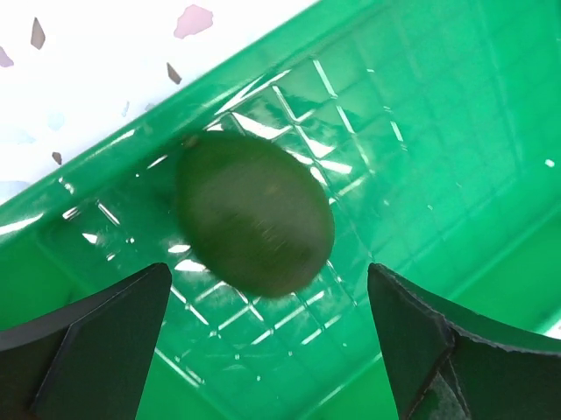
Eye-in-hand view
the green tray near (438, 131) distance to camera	22.4 cm
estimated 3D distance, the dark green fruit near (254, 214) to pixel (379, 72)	12.2 cm
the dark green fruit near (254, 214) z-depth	14.2 cm
